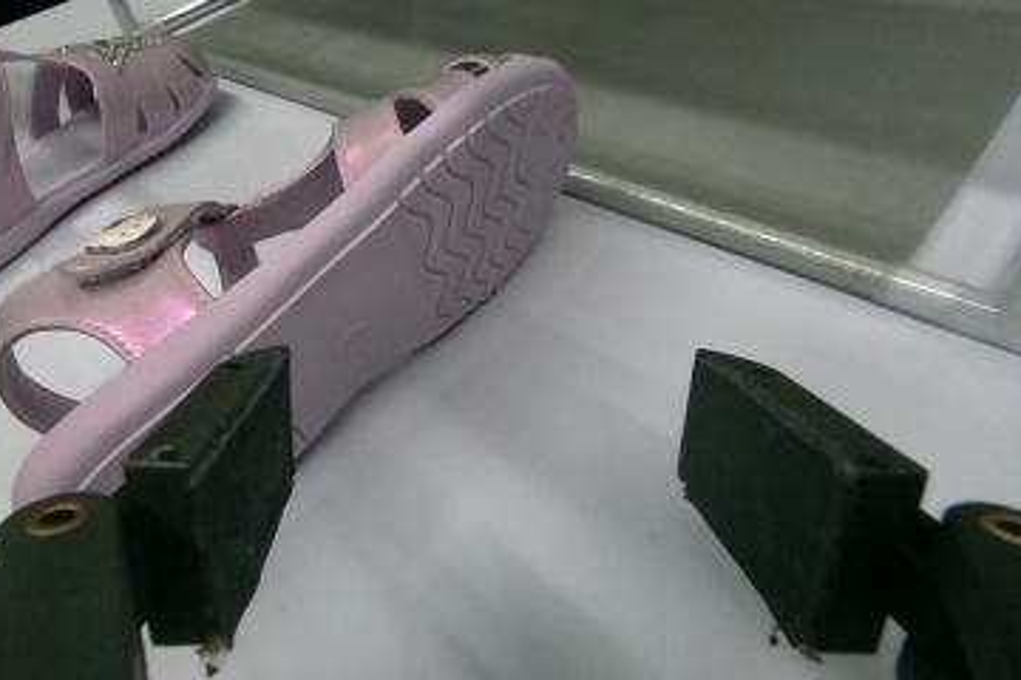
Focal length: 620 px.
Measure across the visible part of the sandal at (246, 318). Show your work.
Real size ≈ 16.8 cm
Edge pixels: (26, 423), (569, 166)
Size in the image = √((569 - 26)² + (423 - 166)²) = 601 px
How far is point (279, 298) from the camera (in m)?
0.13
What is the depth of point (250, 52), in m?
0.37
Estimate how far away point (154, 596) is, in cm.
6.9
